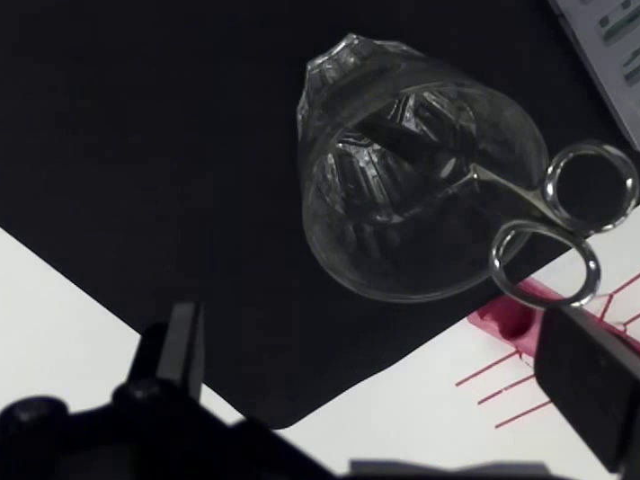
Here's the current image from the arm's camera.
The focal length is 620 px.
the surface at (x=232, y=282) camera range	352mm
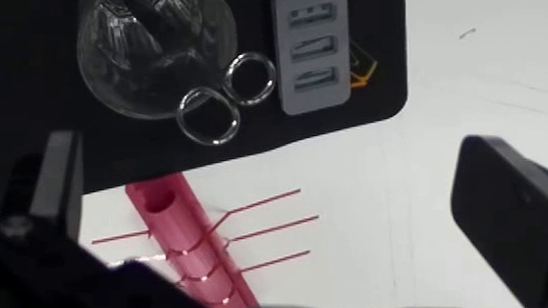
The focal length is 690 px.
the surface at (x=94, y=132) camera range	469mm
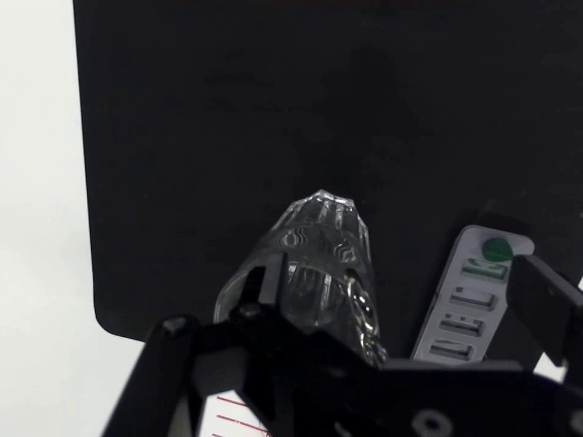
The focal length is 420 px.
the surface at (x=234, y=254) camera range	328mm
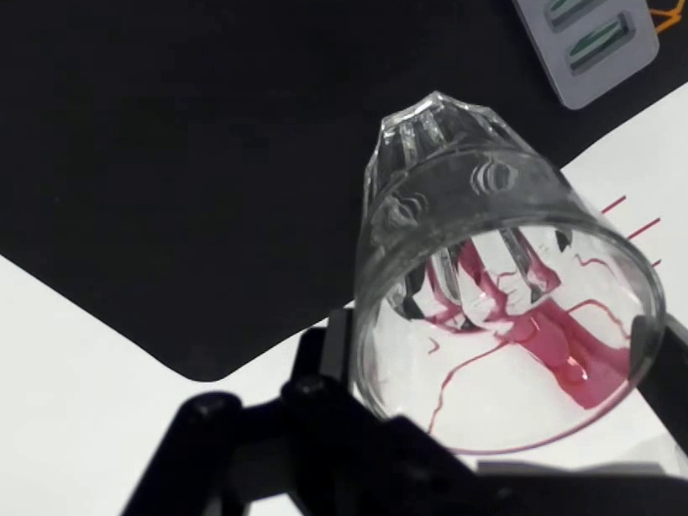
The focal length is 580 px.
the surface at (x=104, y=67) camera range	258mm
